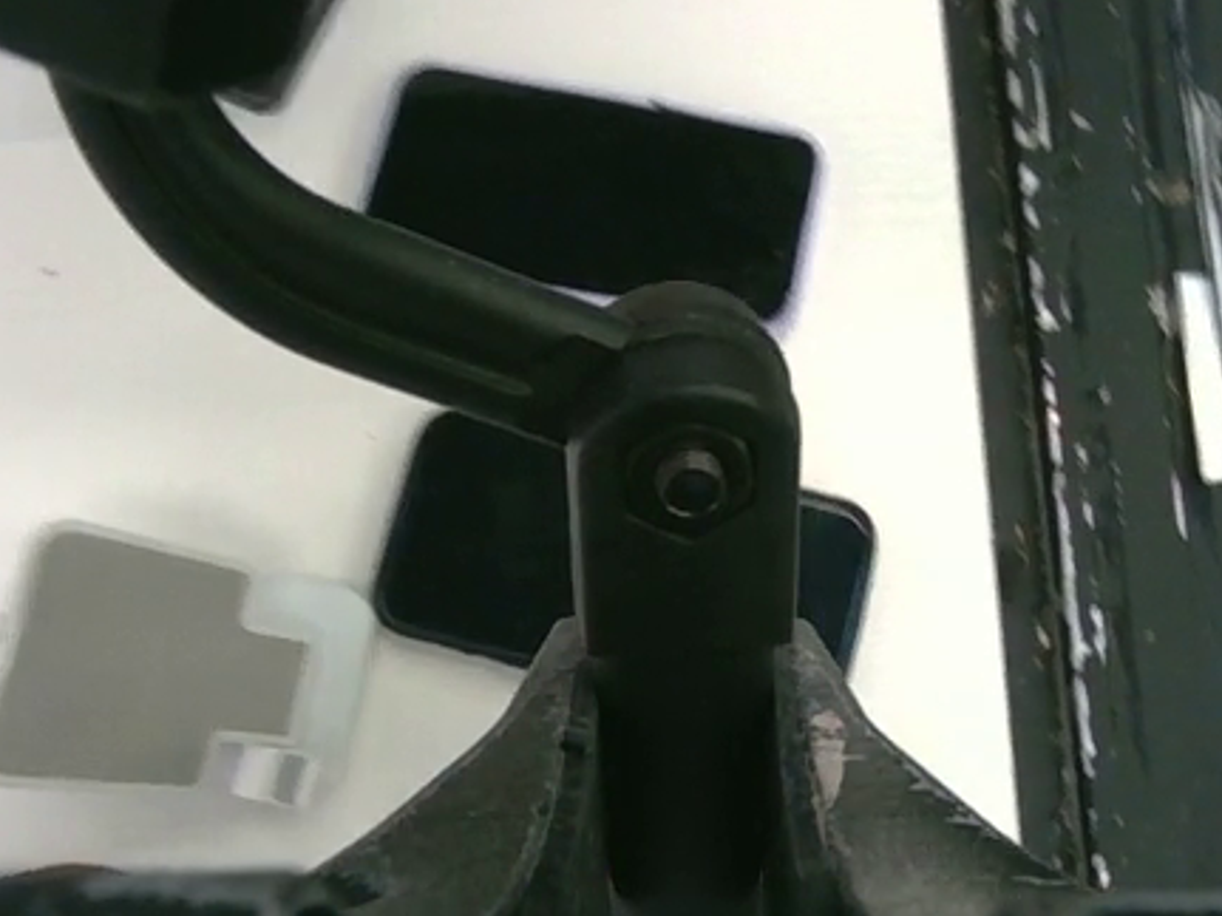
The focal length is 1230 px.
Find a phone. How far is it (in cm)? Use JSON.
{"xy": [602, 194], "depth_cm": 40.6}
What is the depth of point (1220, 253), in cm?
41.0
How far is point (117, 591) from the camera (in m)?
0.310
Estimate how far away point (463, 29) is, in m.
0.429
